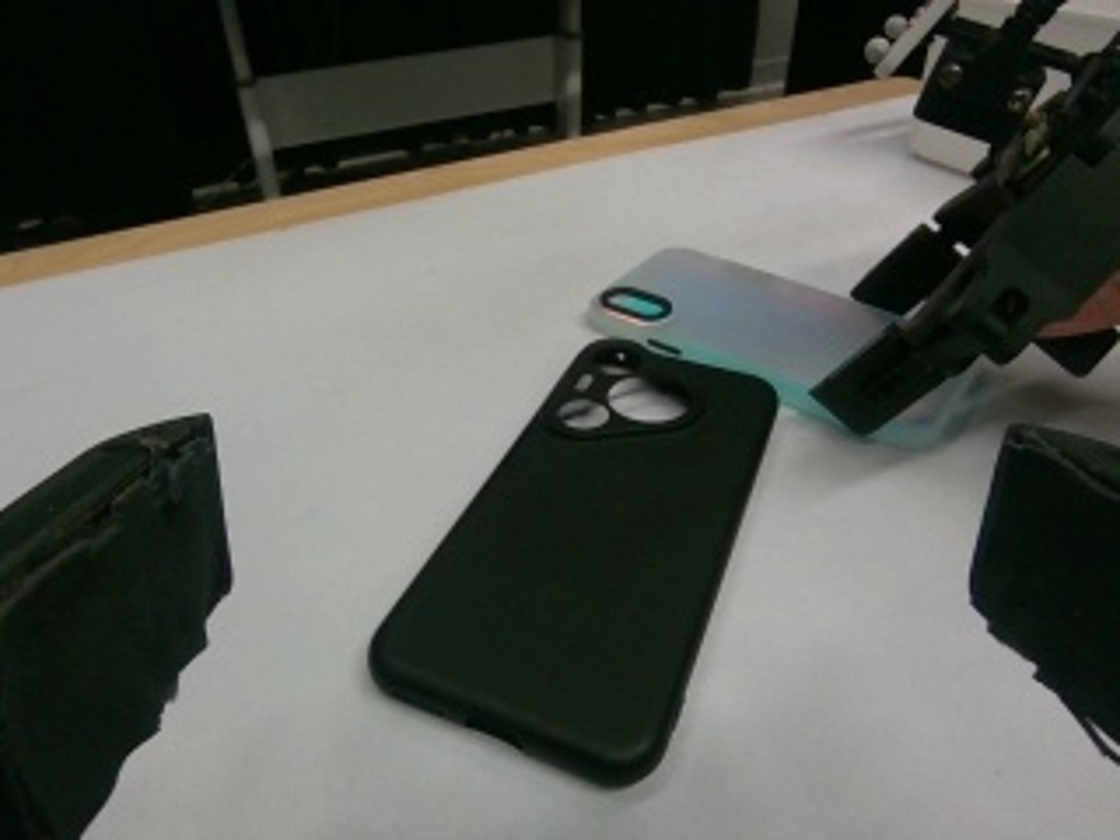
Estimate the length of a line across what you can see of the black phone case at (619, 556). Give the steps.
Actual size: about 7.4 cm
Opposite edges: (479, 497), (714, 596)
Apparent size = sqrt((714 - 479)^2 + (596 - 497)^2) = 255 px
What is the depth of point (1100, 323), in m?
0.22
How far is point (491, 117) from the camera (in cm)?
212.9
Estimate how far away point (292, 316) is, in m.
0.34
